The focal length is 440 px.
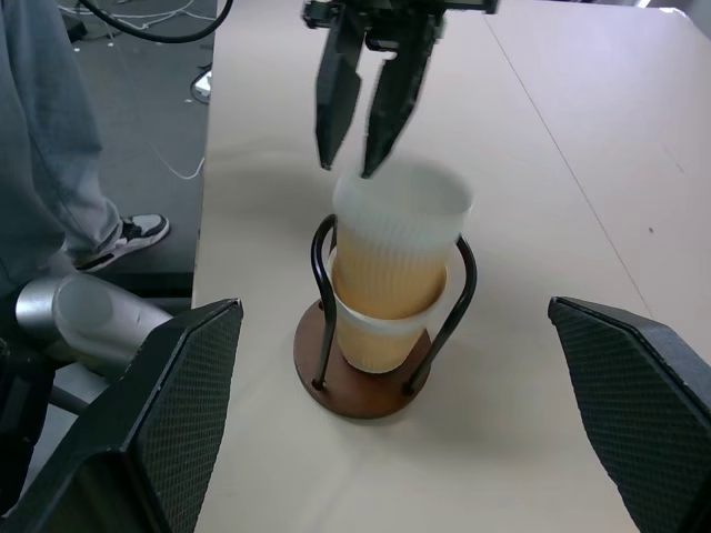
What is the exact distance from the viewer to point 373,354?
283 mm

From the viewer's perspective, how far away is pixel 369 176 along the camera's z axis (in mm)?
208

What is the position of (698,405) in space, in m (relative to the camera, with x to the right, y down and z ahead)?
(0.049, 0.020, 0.061)

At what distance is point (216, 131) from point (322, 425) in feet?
1.017

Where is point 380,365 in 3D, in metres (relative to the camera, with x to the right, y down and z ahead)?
(0.021, 0.069, 0.301)

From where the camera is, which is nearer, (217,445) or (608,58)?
(217,445)

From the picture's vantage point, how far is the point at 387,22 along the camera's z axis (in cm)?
20.4

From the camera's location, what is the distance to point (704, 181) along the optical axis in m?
0.505

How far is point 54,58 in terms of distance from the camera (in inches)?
26.14

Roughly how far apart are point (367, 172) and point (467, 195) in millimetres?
48

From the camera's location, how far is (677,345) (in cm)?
7.2

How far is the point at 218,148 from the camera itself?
43.3 centimetres

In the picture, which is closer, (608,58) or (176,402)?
(176,402)

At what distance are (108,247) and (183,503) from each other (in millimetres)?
1141

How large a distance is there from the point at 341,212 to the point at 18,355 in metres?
0.320

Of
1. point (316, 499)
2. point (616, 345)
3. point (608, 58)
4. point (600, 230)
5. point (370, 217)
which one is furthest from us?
point (608, 58)

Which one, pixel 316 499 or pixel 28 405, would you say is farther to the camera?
pixel 28 405

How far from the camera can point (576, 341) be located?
3.67 inches

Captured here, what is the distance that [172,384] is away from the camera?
2.59 inches

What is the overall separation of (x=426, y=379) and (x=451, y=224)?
0.528ft

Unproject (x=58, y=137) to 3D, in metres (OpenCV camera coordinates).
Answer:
(-0.512, -0.227, 0.763)

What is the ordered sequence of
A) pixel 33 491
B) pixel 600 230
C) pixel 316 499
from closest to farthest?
pixel 33 491
pixel 316 499
pixel 600 230

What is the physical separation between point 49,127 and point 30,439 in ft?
1.976
